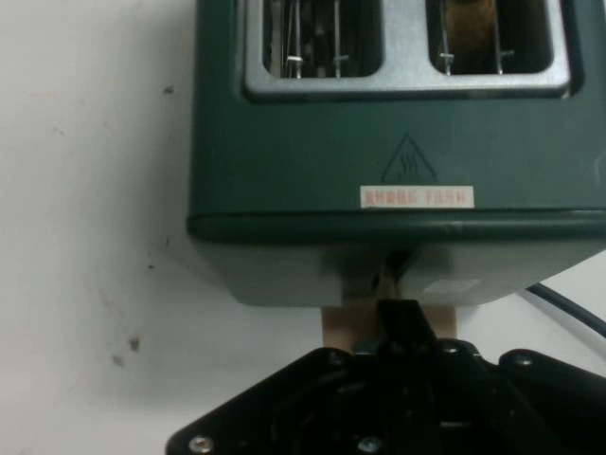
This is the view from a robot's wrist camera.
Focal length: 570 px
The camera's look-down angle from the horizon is 75°.
